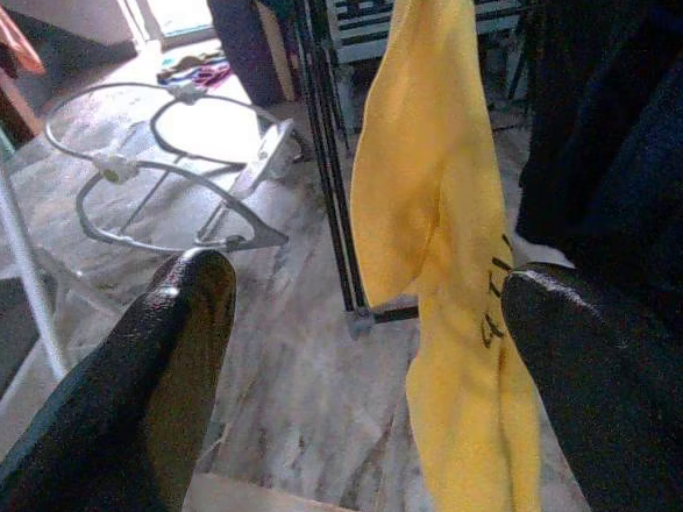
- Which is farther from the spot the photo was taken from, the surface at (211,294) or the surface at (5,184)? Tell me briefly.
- The surface at (5,184) sits farther back.
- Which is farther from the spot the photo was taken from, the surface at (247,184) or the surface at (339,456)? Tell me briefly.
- The surface at (247,184) sits farther back.
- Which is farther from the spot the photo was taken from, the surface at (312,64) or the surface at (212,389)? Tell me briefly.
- The surface at (312,64) sits farther back.
